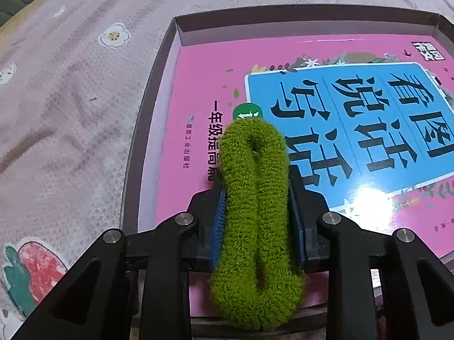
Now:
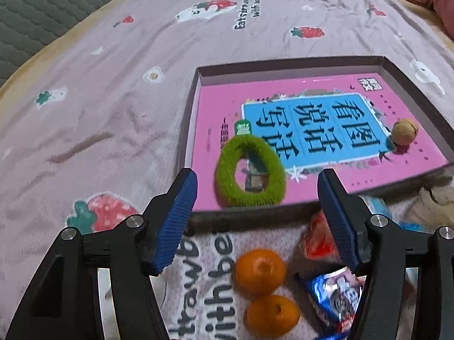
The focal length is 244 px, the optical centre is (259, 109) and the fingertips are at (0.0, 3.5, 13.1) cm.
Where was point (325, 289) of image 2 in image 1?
out of view
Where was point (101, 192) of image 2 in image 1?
[31, 237]
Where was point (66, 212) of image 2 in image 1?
[2, 257]
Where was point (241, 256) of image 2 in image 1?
out of view
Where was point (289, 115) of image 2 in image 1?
[326, 97]
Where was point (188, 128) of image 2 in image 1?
[150, 120]
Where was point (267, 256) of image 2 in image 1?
out of view
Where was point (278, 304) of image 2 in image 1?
out of view
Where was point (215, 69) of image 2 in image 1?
[203, 18]
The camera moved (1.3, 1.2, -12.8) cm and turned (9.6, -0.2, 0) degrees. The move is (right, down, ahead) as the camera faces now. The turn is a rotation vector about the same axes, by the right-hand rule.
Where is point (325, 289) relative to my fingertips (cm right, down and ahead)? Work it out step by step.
Match in image 1: out of view, so can't triangulate
Estimated depth ≈ 13.8 cm
Right of the camera ≈ 4.9 cm
Down from the camera ≈ 13.2 cm
From the fingertips = (right, down, depth) − fingertips = (4.9, 13.2, 13.8) − (0.0, 3.5, 13.1) = (4.9, 9.7, 0.7) cm
Between the fingers? no
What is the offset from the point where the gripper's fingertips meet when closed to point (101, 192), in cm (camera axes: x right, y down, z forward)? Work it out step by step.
Match in image 1: (31, 237)
Lens distortion: too large to triangulate
Estimated depth ≈ 20.3 cm
Right of the camera ≈ -16.4 cm
Down from the camera ≈ 8.6 cm
From the fingertips = (right, down, depth) − fingertips = (-16.4, 8.6, 20.3) − (0.0, 3.5, 13.1) = (-16.4, 5.1, 7.2) cm
Between the fingers? no
